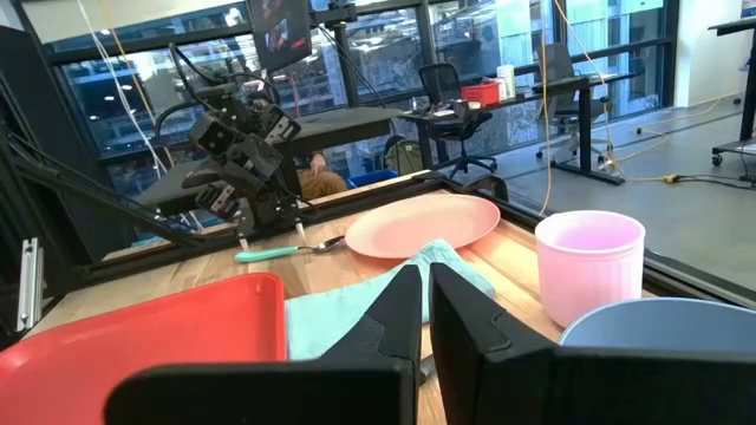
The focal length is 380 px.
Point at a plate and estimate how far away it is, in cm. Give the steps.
Location: (390, 234)
Endpoints: (346, 240), (498, 210)
Apparent size = √((498 − 346)² + (240 − 210)²) = 155 px
True size ≈ 24.7 cm
Distance from the camera = focal length × true size / apparent size = 380 × 24.7 / 155 = 60.6 cm
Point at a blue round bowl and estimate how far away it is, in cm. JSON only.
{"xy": [650, 324], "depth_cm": 26.2}
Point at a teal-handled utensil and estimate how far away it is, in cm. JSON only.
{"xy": [251, 255], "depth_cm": 64.6}
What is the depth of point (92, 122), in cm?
335.7
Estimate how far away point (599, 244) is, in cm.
35.8
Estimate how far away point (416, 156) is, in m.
3.614
